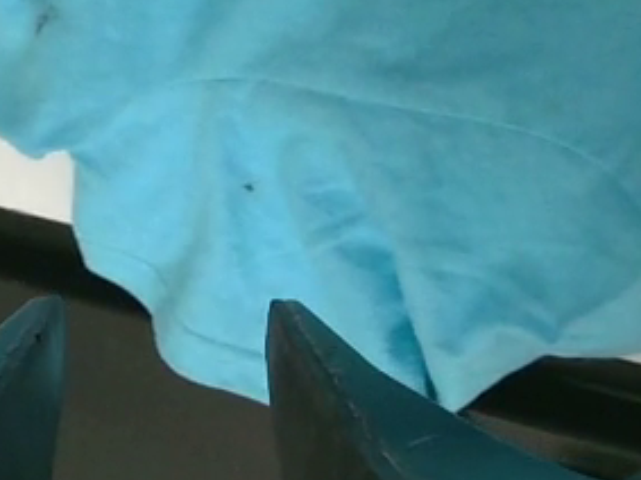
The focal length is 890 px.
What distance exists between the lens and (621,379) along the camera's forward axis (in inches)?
10.51

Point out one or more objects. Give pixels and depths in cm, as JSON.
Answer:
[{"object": "sleeve hem", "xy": [216, 356], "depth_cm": 30.5}]

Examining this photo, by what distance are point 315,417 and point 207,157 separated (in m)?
0.16

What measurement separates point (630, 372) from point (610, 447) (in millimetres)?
24

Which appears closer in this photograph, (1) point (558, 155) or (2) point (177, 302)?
(1) point (558, 155)

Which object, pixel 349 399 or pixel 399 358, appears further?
pixel 399 358

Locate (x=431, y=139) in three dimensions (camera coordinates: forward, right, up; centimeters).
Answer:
(22.3, 2.7, 2.6)

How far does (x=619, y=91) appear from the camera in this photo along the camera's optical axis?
20.3 centimetres

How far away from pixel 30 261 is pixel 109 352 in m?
0.05

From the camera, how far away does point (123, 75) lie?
253 millimetres

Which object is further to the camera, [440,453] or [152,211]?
[152,211]

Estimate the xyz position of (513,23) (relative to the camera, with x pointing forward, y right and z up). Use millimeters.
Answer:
(204, 43, 50)

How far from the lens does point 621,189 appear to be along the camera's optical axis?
0.21 meters

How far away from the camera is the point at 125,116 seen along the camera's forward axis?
263 mm

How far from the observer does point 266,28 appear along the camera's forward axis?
0.23 m

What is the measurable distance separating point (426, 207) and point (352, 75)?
0.04m

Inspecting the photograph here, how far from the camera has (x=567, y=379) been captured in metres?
0.28

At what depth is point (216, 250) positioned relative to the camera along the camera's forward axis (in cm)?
27.9
